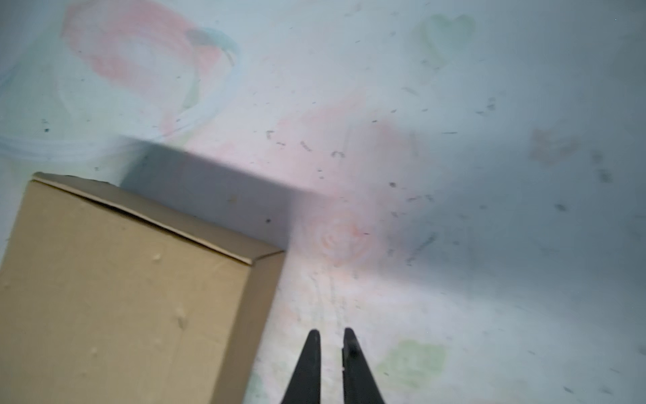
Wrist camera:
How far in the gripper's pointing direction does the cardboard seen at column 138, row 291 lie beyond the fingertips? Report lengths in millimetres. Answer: 33 mm.
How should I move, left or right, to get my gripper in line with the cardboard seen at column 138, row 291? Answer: Left.
